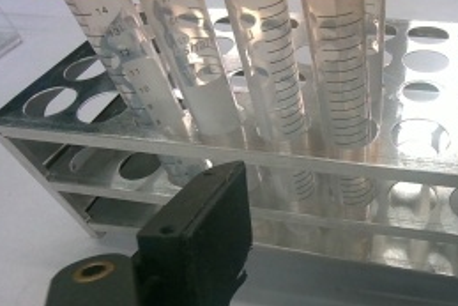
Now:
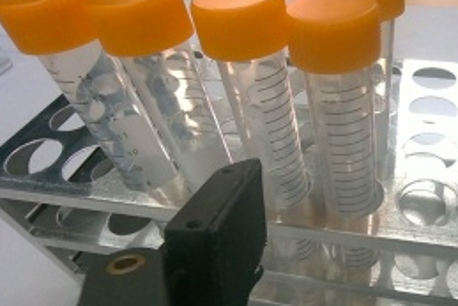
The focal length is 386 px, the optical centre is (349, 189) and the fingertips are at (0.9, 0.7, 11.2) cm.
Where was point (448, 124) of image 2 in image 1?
[440, 73]
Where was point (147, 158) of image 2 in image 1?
[157, 97]
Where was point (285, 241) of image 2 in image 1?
[285, 174]
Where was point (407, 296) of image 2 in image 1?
[402, 231]
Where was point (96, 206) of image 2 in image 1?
[109, 143]
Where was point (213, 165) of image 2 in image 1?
[217, 99]
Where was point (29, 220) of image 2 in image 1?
[46, 166]
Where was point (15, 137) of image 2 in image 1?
[32, 85]
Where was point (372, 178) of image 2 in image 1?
[366, 112]
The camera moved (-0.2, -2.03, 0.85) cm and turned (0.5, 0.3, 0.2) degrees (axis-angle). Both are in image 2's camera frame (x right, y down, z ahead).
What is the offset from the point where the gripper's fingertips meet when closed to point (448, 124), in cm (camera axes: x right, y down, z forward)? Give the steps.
In image 1: (440, 73)
Lens distortion: small
Without the rotation = (440, 73) rotated by (-0.5, -0.3, -0.2) degrees = (437, 76)
Disparity in y = 76 - 124 = -48 px
Pixels from centre = 76 - 189 = -113 px
Depth = (focal length · move down - pixels from centre · move ahead) / disparity = (386 · (-2.03) - (-113) · 0.85) / (-48) = (-783.58 - (-96.05)) / (-48) = -687.53 / (-48) = 14.3 cm
Right of the camera = (x - centre x) · depth / focal length = (448 - 349) · 14.3 / 386 = 3.7 cm
Down from the camera = (y - centre y) · depth / focal length = (124 - 189) · 14.3 / 386 = -2.4 cm
Offset = (right, down, depth) - fingertips = (3.7, -2.4, 14.3) - (0.9, 0.7, 11.2) = (2.8, -3.1, 3.1) cm
Between the fingers? no
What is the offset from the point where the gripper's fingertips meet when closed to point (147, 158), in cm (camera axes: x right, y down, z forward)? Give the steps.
In image 1: (157, 97)
Lens distortion: small
Without the rotation = (157, 97) rotated by (-0.5, -0.3, -0.2) degrees = (155, 101)
Disparity in y = 101 - 158 = -57 px
Pixels from centre = 101 - 189 = -88 px
Depth = (focal length · move down - pixels from centre · move ahead) / disparity = (386 · (-2.03) - (-88) · 0.85) / (-57) = (-783.58 - (-74.8)) / (-57) = -708.78 / (-57) = 12.4 cm
Right of the camera = (x - centre x) · depth / focal length = (147 - 349) · 12.4 / 386 = -6.5 cm
Down from the camera = (y - centre y) · depth / focal length = (158 - 189) · 12.4 / 386 = -1.0 cm
Offset = (right, down, depth) - fingertips = (-6.5, -1.0, 12.4) - (0.9, 0.7, 11.2) = (-7.4, -1.7, 1.2) cm
Between the fingers? no
